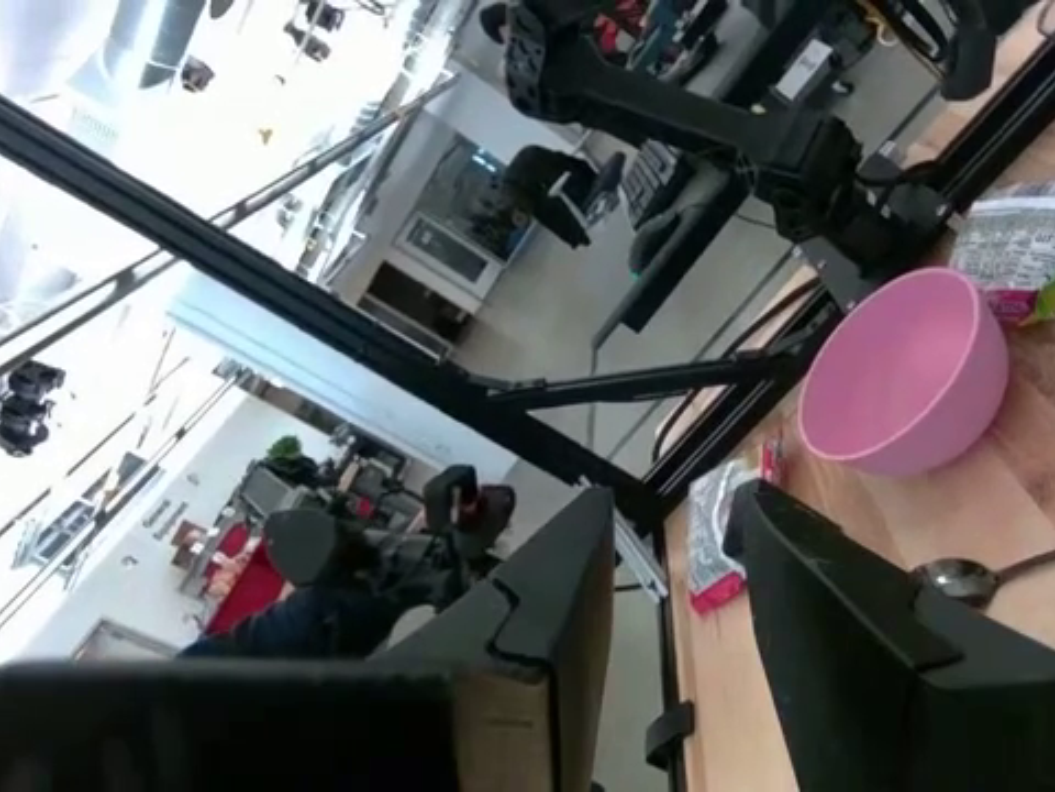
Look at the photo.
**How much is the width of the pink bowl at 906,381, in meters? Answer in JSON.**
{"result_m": 0.142}

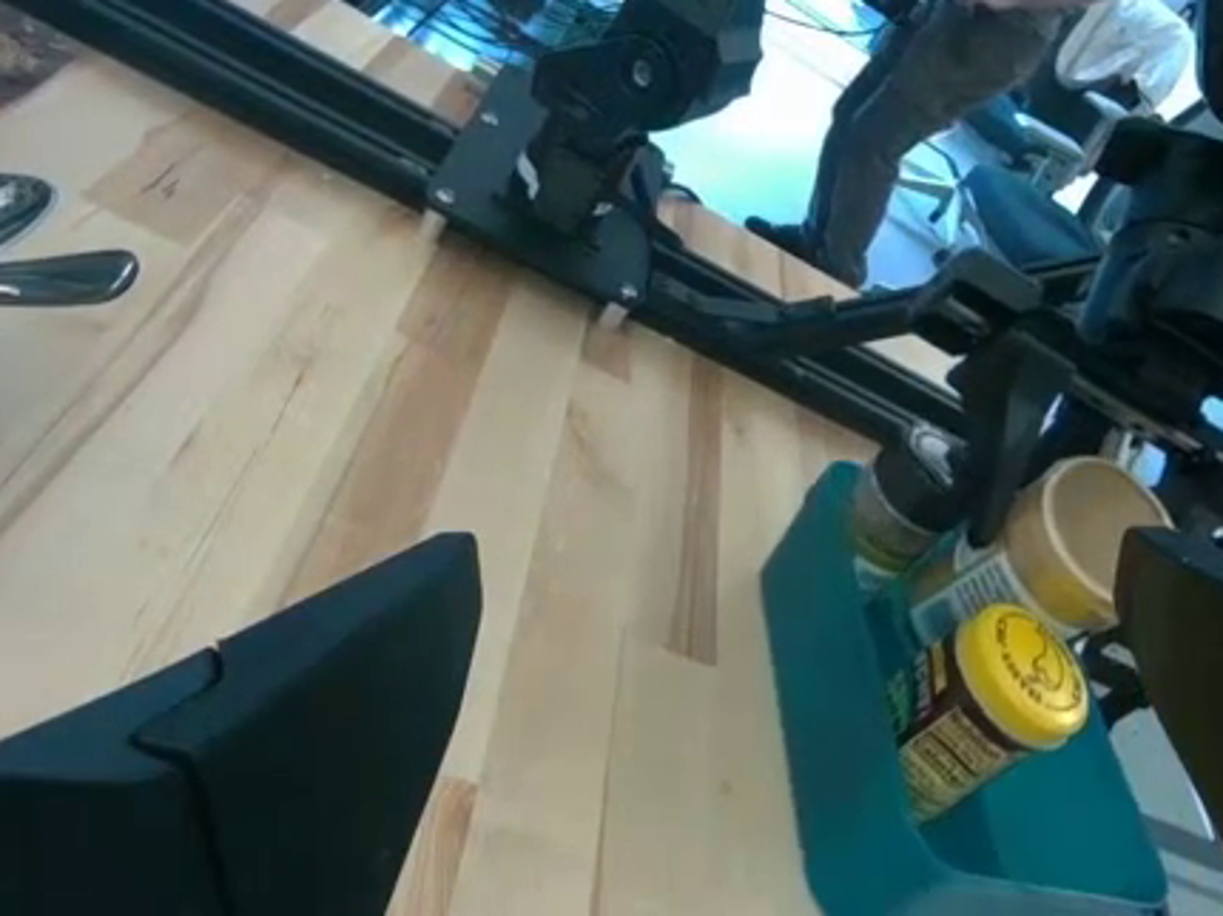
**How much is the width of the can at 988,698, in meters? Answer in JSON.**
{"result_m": 0.047}

